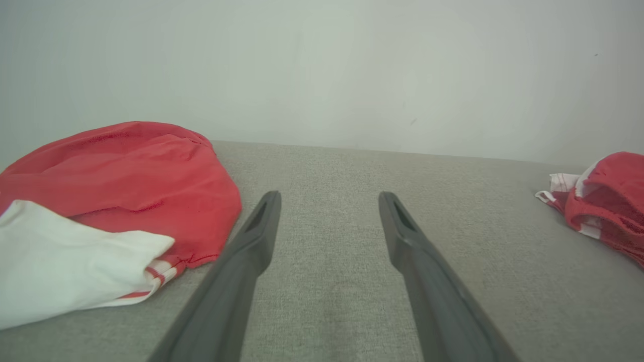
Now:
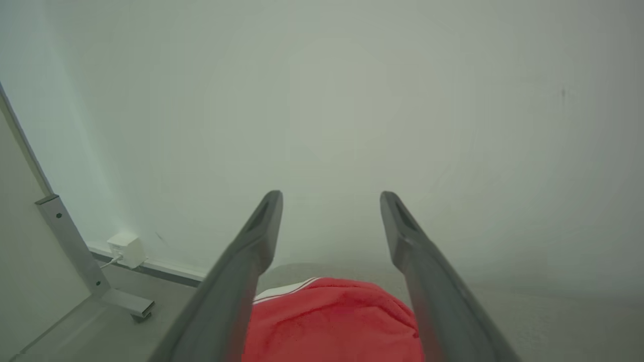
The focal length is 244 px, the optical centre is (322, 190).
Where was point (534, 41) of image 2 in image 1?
out of view
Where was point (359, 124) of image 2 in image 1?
out of view
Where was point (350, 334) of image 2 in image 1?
[131, 149]
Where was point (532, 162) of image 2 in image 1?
[328, 44]
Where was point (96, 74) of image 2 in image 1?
out of view
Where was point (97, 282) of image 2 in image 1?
out of view
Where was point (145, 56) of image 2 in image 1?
out of view
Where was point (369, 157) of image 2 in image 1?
[191, 37]
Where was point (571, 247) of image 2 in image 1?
[368, 122]
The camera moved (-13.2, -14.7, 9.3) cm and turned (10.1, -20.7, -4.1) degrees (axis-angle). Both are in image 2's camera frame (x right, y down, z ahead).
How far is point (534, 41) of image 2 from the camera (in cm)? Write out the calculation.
Match in image 1: out of view, so can't triangulate
Depth by eye ≈ 31.9 cm
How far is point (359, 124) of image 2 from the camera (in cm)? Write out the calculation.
Match in image 1: out of view, so can't triangulate
Depth by eye ≈ 42.6 cm
